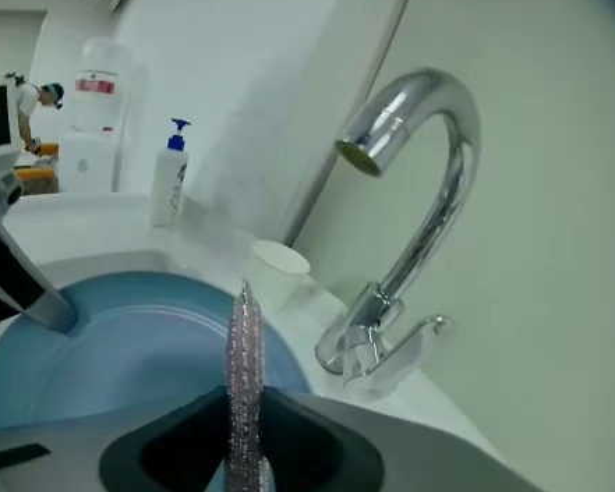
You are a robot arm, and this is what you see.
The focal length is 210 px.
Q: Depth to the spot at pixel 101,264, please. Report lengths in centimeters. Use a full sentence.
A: The estimated depth of the spot at pixel 101,264 from the camera is 20.4 centimeters.
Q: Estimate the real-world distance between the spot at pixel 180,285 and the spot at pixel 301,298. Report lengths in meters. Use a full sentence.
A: The distance of the spot at pixel 180,285 from the spot at pixel 301,298 is about 0.174 meters.
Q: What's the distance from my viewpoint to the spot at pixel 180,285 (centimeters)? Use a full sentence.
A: The distance from the camera to the spot at pixel 180,285 is 15.6 centimeters.
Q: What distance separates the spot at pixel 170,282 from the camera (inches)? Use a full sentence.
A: Measured from the camera, the spot at pixel 170,282 is 6.0 inches away.
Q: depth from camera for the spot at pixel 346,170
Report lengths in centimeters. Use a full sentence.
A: The estimated depth of the spot at pixel 346,170 from the camera is 43.3 centimeters.
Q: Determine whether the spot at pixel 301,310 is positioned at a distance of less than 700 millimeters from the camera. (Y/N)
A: Y.
